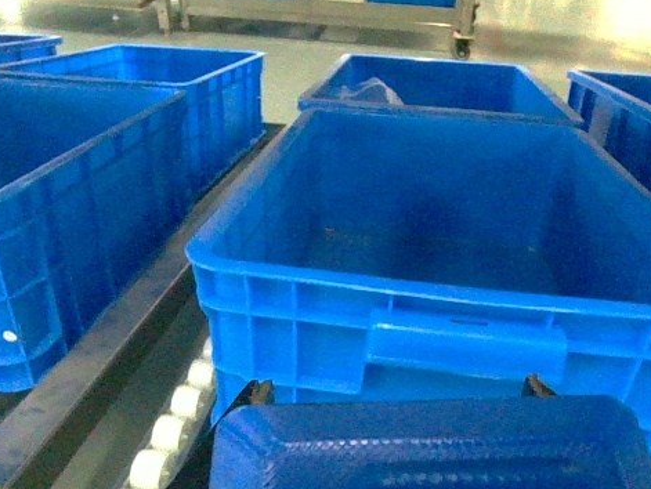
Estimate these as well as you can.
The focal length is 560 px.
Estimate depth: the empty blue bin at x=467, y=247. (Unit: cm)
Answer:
Approximately 69.8cm.
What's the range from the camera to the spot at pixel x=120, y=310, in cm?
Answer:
Estimated at 53.3cm.
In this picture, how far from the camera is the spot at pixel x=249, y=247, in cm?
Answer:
41.2cm.
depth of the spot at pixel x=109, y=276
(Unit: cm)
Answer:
Depth: 56.6cm.
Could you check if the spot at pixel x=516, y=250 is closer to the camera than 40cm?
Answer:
no
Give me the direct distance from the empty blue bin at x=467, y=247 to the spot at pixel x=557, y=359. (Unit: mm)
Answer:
Around 426mm, point to point.
